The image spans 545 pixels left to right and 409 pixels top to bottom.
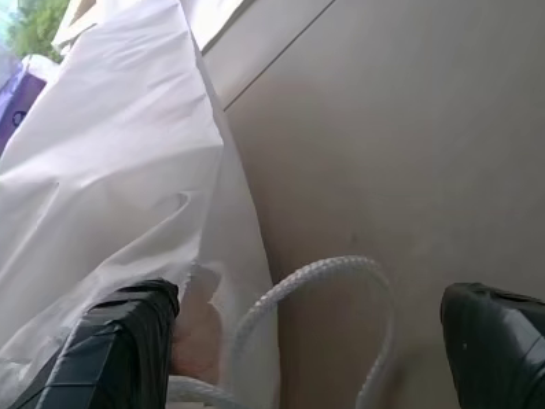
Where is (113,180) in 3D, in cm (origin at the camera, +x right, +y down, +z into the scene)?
(-5.7, -0.8, 19.2)

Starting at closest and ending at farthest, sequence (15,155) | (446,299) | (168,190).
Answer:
(446,299) → (168,190) → (15,155)

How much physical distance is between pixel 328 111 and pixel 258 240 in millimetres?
77

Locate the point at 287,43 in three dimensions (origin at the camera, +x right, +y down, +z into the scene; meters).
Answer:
(0.007, -0.082, 0.286)

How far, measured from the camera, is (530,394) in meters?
0.069

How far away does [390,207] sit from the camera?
174mm

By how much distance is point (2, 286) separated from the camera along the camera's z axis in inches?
7.29

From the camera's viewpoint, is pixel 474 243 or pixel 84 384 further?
pixel 474 243

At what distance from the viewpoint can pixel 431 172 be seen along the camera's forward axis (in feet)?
0.549

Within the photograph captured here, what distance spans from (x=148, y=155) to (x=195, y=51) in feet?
0.199

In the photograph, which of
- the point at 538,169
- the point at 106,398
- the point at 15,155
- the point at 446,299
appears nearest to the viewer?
the point at 106,398

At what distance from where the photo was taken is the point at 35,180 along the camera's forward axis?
0.699 feet

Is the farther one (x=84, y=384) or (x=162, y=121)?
(x=162, y=121)

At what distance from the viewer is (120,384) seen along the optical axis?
0.066 meters

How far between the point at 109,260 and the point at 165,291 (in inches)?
2.53

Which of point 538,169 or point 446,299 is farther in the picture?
point 538,169

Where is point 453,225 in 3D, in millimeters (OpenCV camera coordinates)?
(49, 6, 151)

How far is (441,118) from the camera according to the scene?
17.4cm

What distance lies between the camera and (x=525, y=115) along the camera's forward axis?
0.492 ft

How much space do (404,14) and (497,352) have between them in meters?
0.168

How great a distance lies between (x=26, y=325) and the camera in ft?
0.501

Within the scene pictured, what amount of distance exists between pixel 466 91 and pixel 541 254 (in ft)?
0.207

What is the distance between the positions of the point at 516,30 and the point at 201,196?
0.344 ft
